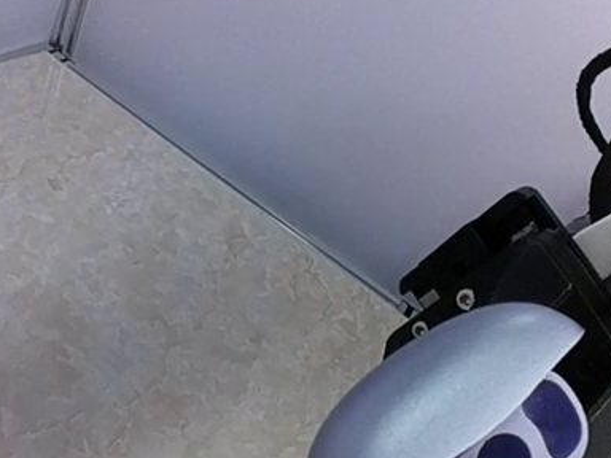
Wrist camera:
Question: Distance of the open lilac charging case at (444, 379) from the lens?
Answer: Approximately 10 cm.

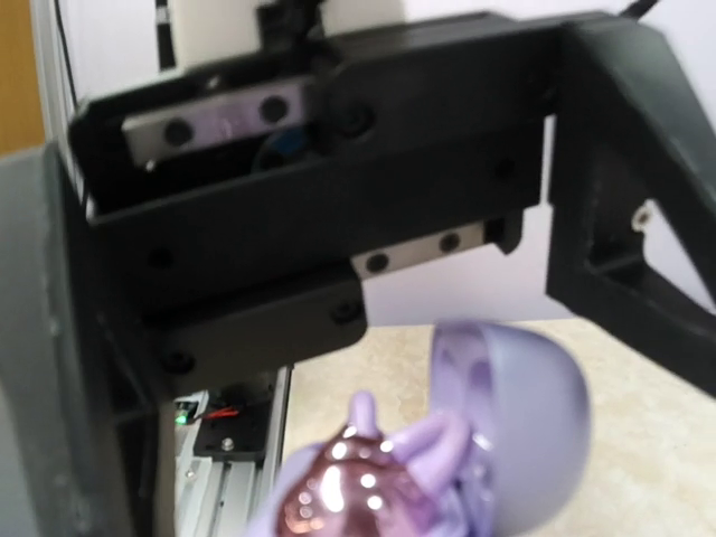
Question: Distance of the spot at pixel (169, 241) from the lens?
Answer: Approximately 11 cm.

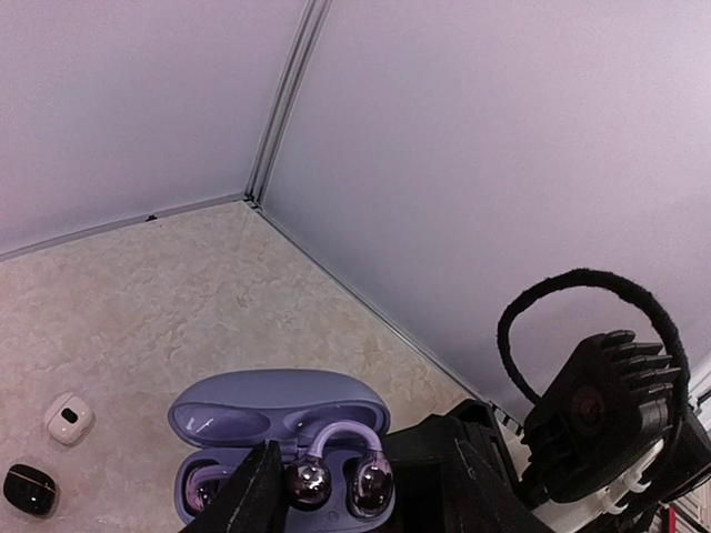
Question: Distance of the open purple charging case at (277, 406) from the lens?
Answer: Approximately 10 cm.

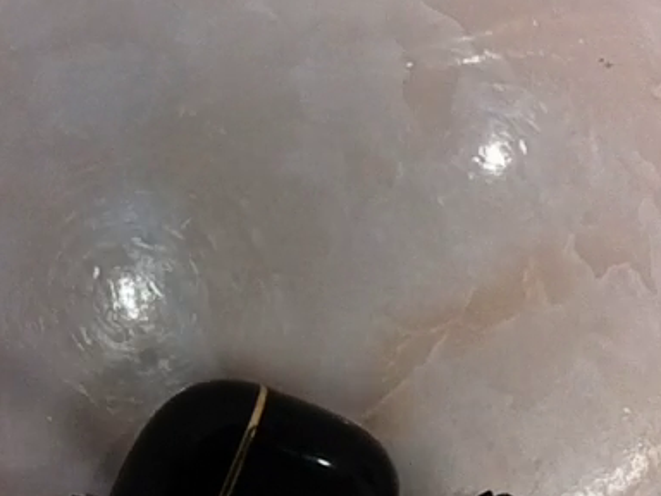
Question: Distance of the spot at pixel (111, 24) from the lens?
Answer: Approximately 12 cm.

